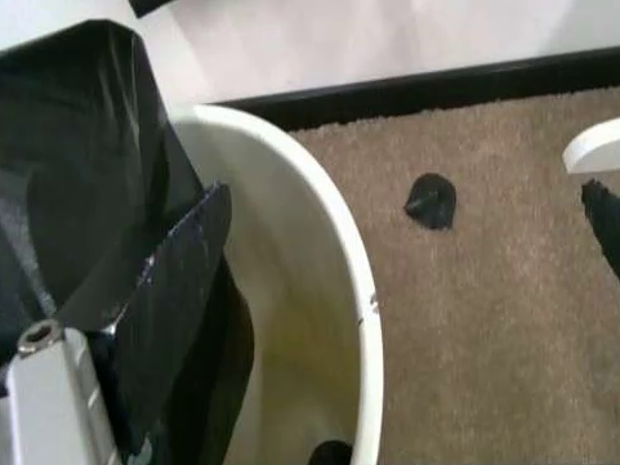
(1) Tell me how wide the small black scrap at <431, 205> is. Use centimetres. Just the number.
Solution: 5.9
